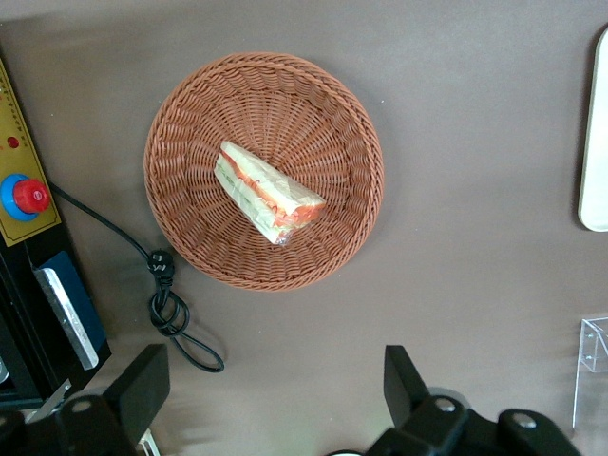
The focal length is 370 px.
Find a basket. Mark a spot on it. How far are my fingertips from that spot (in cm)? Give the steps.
Where the fingertips would meet: pixel (279, 351), depth ≈ 16.3 cm
Basket: pixel (275, 104), depth ≈ 45.5 cm
Forward = object depth - fingertip depth = 45.5 - 16.3 = 29.2 cm
Right of the fingertips ≈ -2.6 cm
Down from the fingertips ≈ -21.1 cm
Straight-line distance = √(forward² + right² + down²) = √(29.2² + (-2.6)² + (-21.1)²) = 36.1 cm
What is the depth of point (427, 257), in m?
0.533
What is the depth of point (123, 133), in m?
0.484
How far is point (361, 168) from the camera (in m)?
0.456
